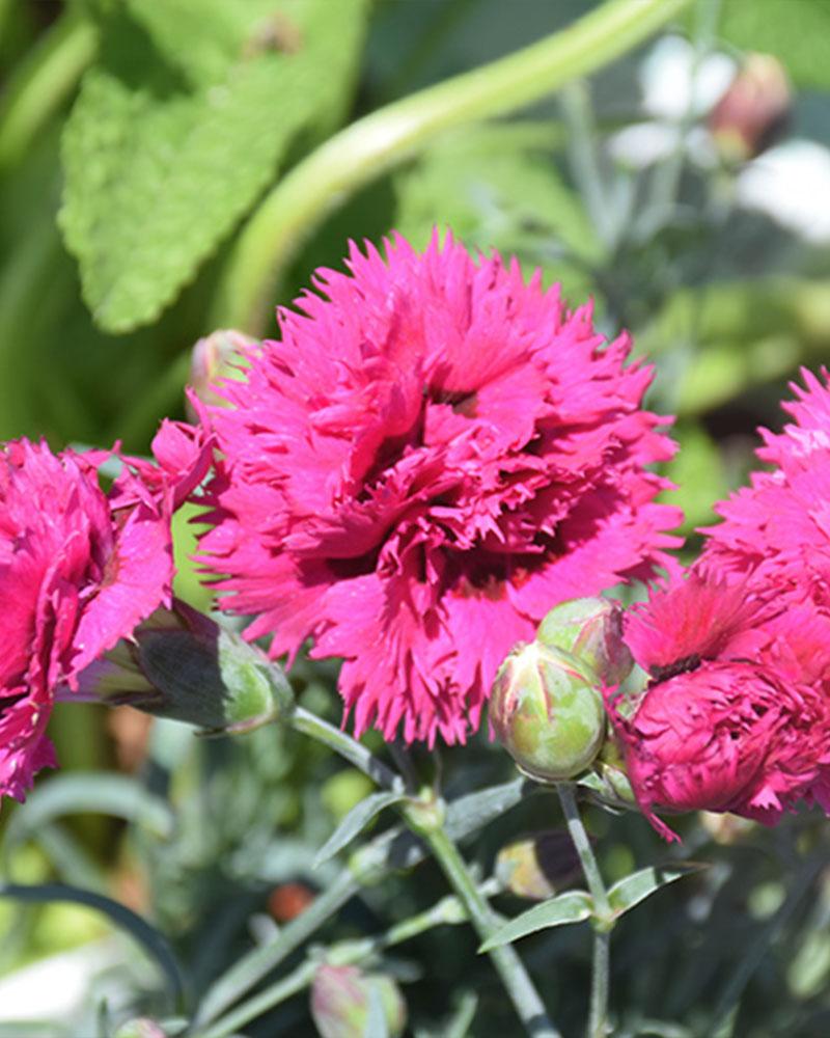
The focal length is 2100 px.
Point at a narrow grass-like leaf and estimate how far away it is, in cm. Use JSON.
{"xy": [543, 918], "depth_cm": 18.1}
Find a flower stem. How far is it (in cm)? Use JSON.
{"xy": [274, 950], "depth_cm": 20.8}
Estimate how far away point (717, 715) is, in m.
0.166
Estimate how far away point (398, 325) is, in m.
0.179
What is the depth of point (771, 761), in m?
0.169
